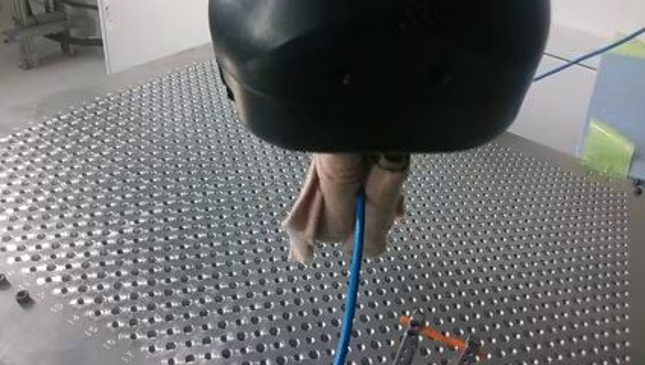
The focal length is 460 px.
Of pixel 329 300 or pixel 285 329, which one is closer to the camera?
pixel 285 329

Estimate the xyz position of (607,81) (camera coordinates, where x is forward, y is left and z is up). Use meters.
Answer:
(0.968, -0.585, 0.242)

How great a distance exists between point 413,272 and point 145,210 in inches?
11.54

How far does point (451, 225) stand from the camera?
1.860ft

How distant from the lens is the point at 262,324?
40.6 centimetres

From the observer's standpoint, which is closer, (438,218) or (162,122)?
(438,218)

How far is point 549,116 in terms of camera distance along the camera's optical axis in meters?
1.144

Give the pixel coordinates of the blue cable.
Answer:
(353,274)

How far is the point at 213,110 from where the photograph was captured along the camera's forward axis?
0.695 m

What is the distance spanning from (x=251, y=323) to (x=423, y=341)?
0.511 ft

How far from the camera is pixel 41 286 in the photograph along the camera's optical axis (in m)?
0.399

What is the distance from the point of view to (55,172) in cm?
52.0

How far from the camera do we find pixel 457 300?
18.39 inches

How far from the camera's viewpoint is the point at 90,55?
2205mm

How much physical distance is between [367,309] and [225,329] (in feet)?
0.433

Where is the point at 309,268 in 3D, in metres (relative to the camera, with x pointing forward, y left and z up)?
(0.469, 0.018, -0.073)

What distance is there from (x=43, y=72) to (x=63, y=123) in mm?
1735

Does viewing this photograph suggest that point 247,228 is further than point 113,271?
Yes
